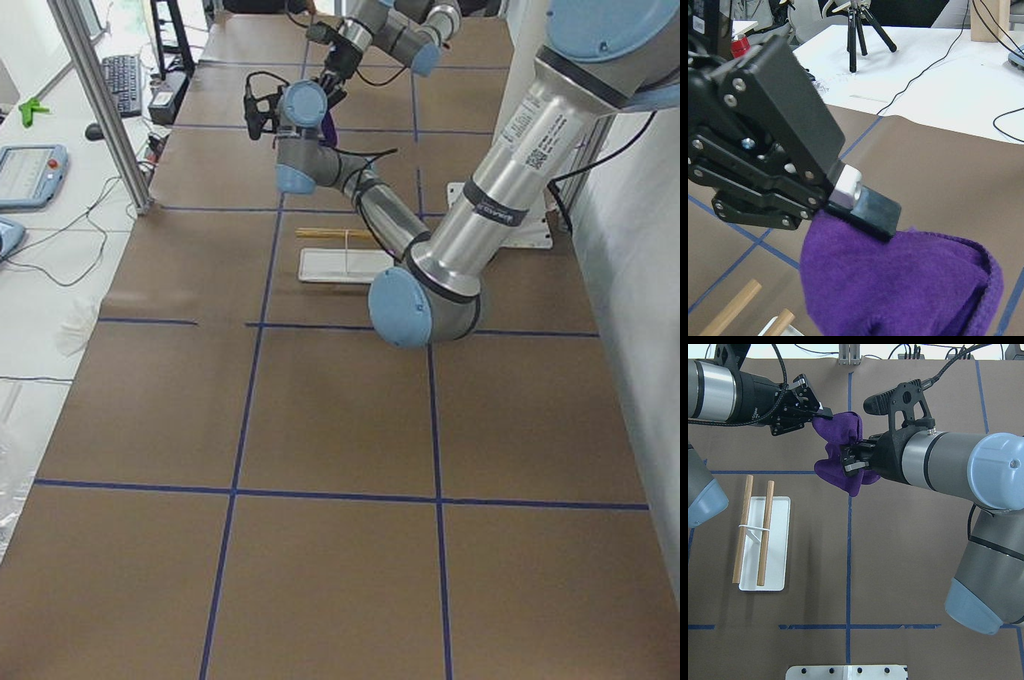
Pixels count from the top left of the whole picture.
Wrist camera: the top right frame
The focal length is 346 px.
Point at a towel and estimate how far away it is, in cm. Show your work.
Pixel: (909, 291)
Opposite edges: (801, 278), (994, 315)
Size in pixels = sqrt((994 - 801)^2 + (315 - 278)^2) = 197 px
True size: about 9.0 cm
Distance = focal length * true size / size in pixels = 346 * 9.0 / 197 = 15.8 cm
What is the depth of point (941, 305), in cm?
14.9
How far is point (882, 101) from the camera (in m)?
1.051
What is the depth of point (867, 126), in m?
0.795
